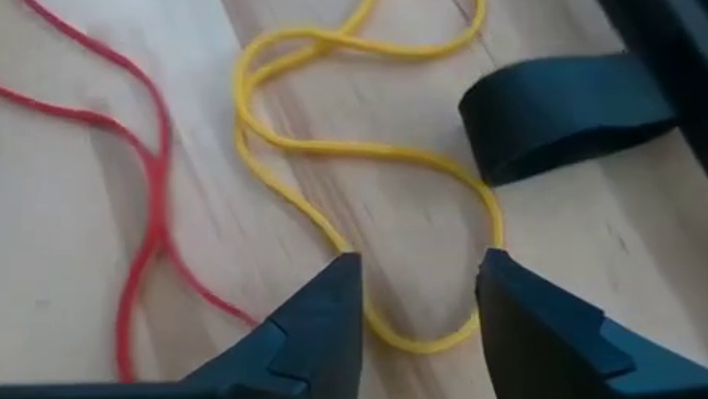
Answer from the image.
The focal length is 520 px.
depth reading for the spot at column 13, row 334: 121 millimeters
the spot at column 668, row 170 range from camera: 127 millimeters
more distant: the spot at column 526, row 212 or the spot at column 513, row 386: the spot at column 526, row 212
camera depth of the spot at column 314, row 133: 131 millimeters
